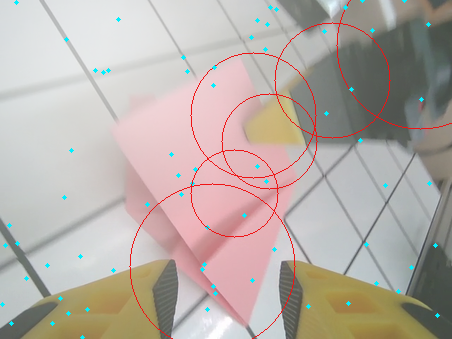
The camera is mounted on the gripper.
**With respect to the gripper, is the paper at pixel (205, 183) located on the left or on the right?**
Left for the paper at pixel (205, 183).

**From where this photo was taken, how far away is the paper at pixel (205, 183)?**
18.6 cm or so.

